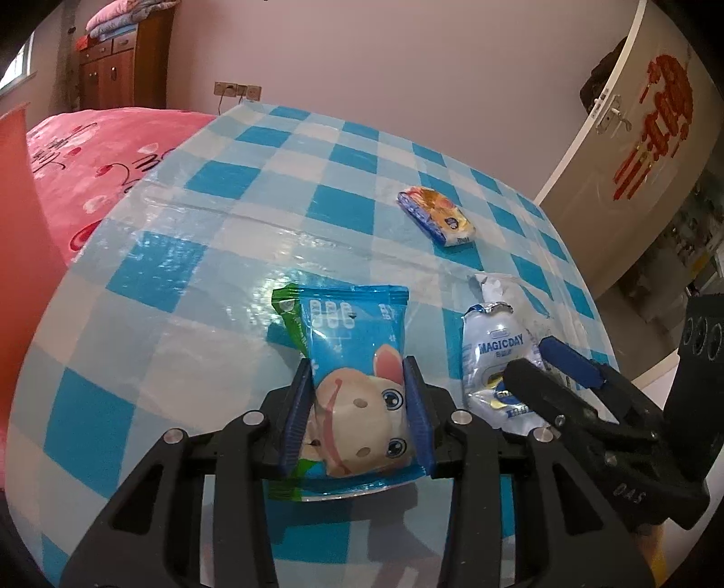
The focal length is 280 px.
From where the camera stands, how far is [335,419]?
0.313 ft

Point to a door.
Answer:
(634, 158)

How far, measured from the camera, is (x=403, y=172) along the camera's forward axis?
31.7 cm

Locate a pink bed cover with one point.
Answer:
[91, 172]

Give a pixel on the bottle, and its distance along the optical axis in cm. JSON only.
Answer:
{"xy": [496, 358], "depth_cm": 15.4}

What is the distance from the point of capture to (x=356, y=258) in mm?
200

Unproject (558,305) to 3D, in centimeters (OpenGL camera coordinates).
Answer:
(23.6, -1.2, -26.5)

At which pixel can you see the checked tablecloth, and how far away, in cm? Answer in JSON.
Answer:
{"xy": [181, 294], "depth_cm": 13.9}

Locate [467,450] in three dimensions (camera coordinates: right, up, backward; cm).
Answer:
(3.0, -4.2, -6.3)

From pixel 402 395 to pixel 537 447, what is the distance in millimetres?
59

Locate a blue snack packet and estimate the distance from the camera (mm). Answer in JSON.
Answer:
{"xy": [353, 330], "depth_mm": 120}

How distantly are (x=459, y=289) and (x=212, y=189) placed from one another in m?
0.222

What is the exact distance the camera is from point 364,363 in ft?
0.368

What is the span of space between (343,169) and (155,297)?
0.223 m

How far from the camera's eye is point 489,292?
20.4cm

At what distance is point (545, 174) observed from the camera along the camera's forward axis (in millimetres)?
1163

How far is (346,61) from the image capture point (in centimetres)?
99.3

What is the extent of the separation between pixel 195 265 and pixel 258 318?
0.187 feet

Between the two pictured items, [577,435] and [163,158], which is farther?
[163,158]

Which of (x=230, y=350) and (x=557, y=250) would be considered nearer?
(x=230, y=350)

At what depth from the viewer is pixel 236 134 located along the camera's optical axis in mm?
266

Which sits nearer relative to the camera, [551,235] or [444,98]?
[551,235]
